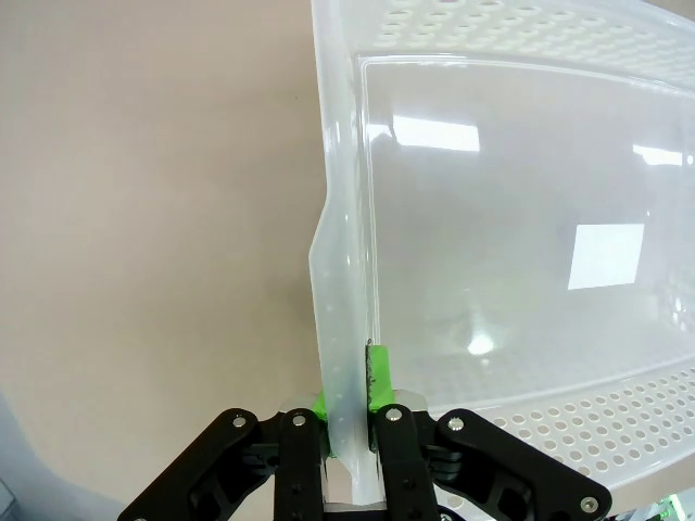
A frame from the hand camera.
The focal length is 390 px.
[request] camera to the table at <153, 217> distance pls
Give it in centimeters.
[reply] 21.2 cm
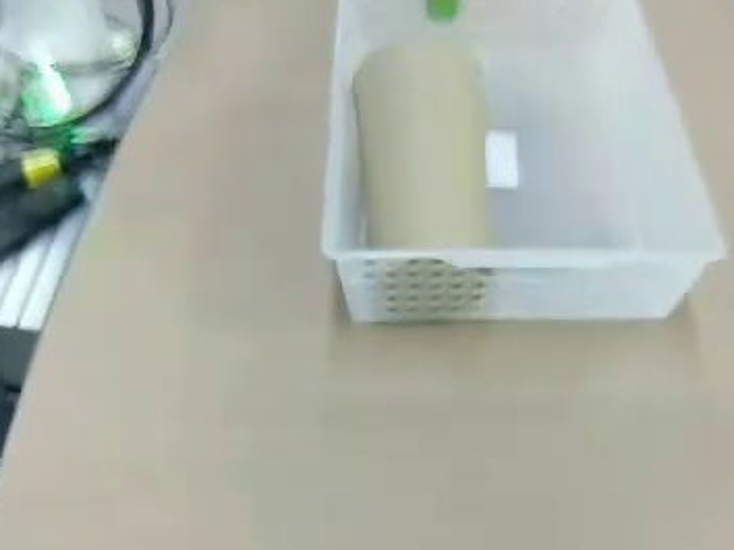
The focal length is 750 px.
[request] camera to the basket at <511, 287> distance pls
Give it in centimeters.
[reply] 40.2 cm
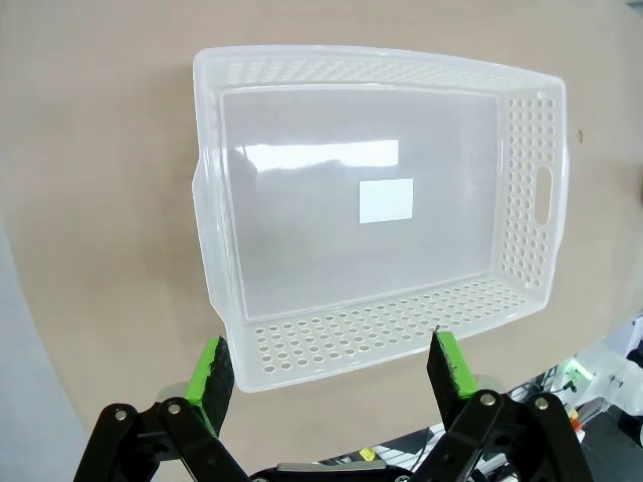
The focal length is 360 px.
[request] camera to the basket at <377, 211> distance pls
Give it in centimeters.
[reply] 30.4 cm
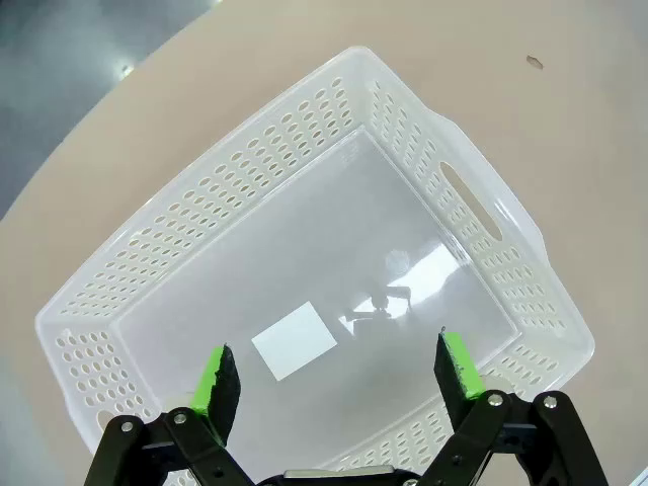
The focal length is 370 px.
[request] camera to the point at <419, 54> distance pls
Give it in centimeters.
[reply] 25.5 cm
